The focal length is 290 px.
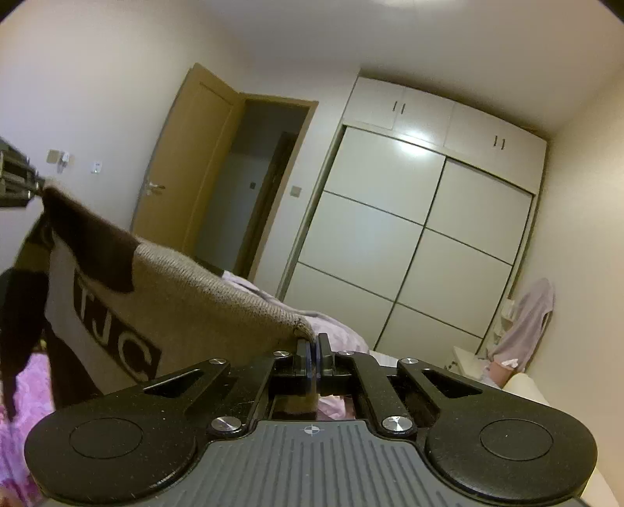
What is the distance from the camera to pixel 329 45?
2.05 meters

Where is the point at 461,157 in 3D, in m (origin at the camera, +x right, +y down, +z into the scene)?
(1.195, -0.912, 1.976)

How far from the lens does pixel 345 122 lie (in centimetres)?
230.2

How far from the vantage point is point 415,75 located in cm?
202.2

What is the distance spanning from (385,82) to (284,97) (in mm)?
994

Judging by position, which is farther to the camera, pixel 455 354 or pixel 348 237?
pixel 348 237

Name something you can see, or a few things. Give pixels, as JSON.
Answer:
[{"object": "dangling dark sleeve", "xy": [19, 319]}, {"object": "bed", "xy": [23, 390]}]

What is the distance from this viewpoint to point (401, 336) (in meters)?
2.18

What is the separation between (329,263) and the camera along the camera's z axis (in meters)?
2.35

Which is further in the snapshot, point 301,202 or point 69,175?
point 301,202

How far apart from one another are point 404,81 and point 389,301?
6.598ft

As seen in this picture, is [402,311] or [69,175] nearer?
[69,175]

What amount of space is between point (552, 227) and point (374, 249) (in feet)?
4.56

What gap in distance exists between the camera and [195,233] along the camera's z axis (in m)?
2.70

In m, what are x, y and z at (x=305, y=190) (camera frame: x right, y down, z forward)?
(-0.048, -0.689, 2.409)

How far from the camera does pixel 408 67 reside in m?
1.95

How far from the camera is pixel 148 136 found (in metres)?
1.88

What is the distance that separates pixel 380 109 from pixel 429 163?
0.65 meters
